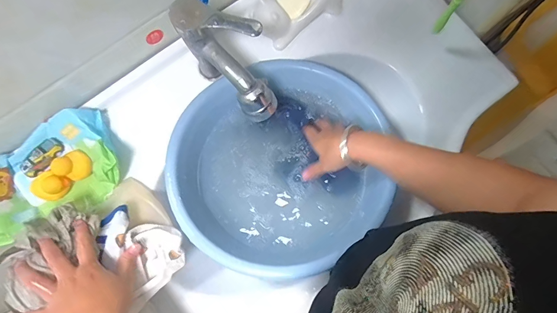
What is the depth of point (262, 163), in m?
0.487
